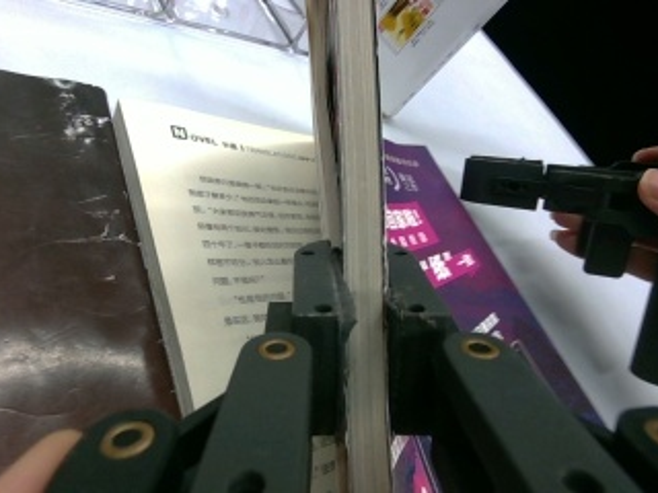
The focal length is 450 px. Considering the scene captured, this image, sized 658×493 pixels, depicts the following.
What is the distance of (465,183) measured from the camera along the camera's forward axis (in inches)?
9.49

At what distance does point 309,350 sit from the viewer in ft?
0.229

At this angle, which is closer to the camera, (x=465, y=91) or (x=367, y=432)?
(x=367, y=432)

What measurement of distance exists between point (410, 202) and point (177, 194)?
4.47 inches

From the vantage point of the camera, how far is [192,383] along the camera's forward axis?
119mm

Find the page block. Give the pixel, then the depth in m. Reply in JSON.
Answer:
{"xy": [362, 155], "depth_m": 0.083}

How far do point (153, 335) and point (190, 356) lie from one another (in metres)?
0.012

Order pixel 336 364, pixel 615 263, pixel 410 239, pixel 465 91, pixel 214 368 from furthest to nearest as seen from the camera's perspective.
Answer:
pixel 465 91, pixel 615 263, pixel 410 239, pixel 214 368, pixel 336 364

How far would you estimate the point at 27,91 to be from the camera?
0.144 metres

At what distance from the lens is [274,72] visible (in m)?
0.245

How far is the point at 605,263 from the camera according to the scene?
0.743ft

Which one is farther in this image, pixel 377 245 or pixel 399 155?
pixel 399 155

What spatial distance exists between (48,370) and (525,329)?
0.193m

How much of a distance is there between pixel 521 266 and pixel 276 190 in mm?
172

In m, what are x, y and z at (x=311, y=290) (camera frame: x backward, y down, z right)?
(-0.085, 0.008, -0.003)

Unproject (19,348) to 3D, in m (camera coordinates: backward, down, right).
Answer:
(-0.103, 0.024, -0.074)

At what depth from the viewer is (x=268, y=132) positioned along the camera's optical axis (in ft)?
0.656

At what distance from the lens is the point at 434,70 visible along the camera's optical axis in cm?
27.3
